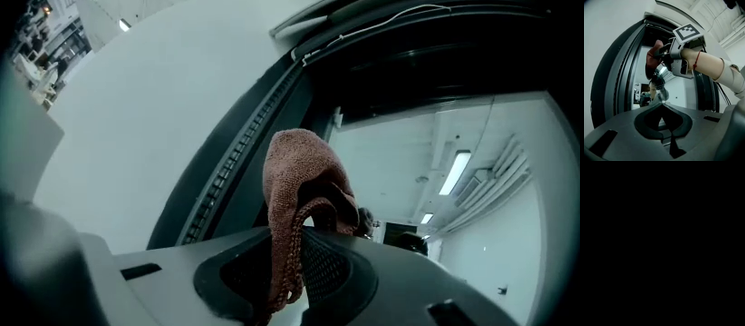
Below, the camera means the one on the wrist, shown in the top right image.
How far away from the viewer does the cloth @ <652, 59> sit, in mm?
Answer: Approximately 188 millimeters
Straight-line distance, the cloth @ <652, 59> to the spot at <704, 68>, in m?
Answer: Approximately 0.186 meters
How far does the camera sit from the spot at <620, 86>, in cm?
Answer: Approximately 12.0 centimeters
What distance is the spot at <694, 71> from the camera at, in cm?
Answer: Approximately 56.2 centimeters
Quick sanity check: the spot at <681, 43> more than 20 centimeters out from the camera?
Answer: No
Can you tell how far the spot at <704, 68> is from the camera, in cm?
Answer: Approximately 10.4 centimeters
